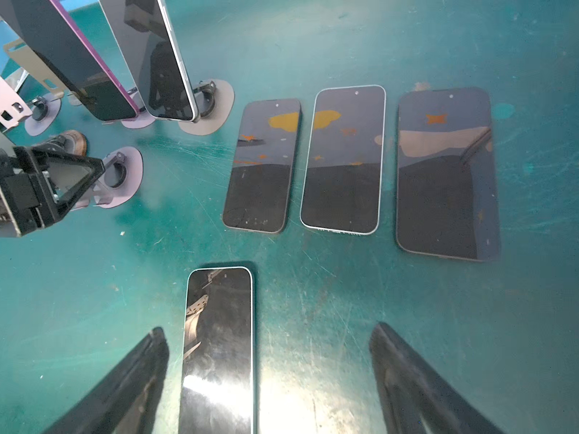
Query: alignment move for the loose phone?
Result: 4.0 centimetres to the left / 13.1 centimetres down.
Query: The loose phone: how far in front of the fingers, along the direction the hand points?
Result: 8.1 centimetres.
